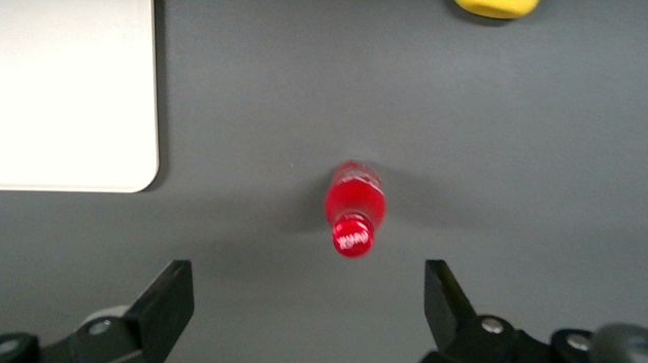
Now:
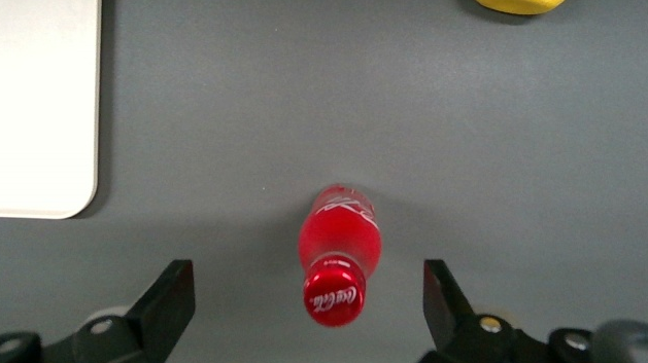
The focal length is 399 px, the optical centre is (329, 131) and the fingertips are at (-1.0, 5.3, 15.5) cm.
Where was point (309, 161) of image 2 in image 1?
[328, 143]
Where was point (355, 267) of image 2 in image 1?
[367, 220]
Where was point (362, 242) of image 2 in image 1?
[371, 203]
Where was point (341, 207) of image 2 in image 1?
[355, 178]
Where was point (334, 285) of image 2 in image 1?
[352, 231]
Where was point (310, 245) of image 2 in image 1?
[334, 204]
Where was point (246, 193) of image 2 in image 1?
[278, 169]
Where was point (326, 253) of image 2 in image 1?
[346, 210]
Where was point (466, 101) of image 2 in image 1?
[454, 90]
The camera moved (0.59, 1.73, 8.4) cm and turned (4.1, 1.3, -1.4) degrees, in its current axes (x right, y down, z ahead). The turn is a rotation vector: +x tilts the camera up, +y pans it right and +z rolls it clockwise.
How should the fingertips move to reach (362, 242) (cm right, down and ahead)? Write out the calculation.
Match in image 1: (371, 203)
Lens distortion: small
Corrected for the turn = (371, 203) rotated by (-4.1, -1.3, 1.4) degrees = (360, 234)
Parallax in y = 234 − 242 = -8 px, too small to triangulate
Depth ≈ 21.6 cm
Right of the camera = (x − centre x) × depth ÷ focal length = (362 − 329) × 21.6 ÷ 399 = 1.8 cm
Down from the camera = (y − centre y) × depth ÷ focal length = (242 − 131) × 21.6 ÷ 399 = 6.0 cm
Offset = (right, down, depth) − fingertips = (1.8, 6.0, 21.6) − (-1.0, 5.3, 15.5) = (2.8, 0.7, 6.1) cm
Would the fingertips close on that exact spot? no
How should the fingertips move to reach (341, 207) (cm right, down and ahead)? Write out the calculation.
Match in image 1: (355, 178)
Lens distortion: small
Corrected for the turn = (355, 178) rotated by (-4.1, -1.3, 1.4) degrees = (345, 208)
Parallax in x = 345 − 341 = 4 px, too small to triangulate
Depth ≈ 24.6 cm
Right of the camera = (x − centre x) × depth ÷ focal length = (341 − 329) × 24.6 ÷ 399 = 0.7 cm
Down from the camera = (y − centre y) × depth ÷ focal length = (207 − 131) × 24.6 ÷ 399 = 4.7 cm
Offset = (right, down, depth) − fingertips = (0.7, 4.7, 24.6) − (-1.0, 5.3, 15.5) = (1.7, -0.6, 9.1) cm
Would the fingertips close on that exact spot? no
